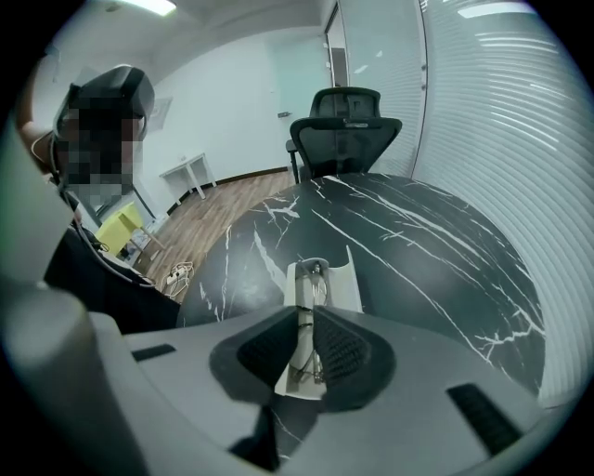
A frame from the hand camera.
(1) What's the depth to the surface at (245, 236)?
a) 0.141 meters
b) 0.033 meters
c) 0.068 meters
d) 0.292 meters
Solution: d
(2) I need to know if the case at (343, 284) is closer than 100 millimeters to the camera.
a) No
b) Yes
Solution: a
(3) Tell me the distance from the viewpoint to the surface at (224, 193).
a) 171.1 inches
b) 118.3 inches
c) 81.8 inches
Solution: c
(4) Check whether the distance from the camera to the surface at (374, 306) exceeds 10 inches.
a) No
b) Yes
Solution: a
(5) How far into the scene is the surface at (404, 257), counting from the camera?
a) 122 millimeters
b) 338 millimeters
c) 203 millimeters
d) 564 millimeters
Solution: c
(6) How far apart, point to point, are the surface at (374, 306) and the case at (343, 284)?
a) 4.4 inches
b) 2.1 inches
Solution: b
